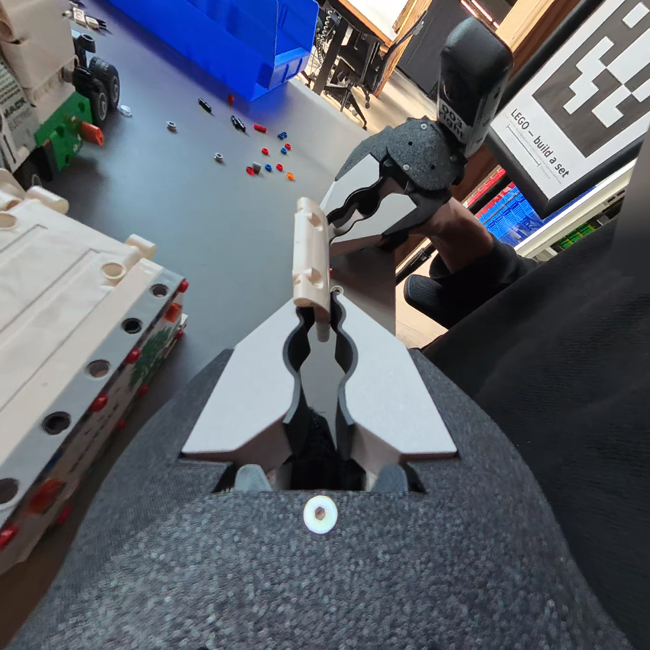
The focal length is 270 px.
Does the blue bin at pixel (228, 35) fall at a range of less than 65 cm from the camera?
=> yes
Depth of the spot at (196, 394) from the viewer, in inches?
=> Somewhere near 3 in.
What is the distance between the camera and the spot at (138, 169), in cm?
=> 21 cm.
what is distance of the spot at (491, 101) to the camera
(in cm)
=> About 19 cm from the camera.
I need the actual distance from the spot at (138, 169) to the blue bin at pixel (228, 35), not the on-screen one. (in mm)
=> ~238 mm
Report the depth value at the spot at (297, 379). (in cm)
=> Looks like 8 cm.
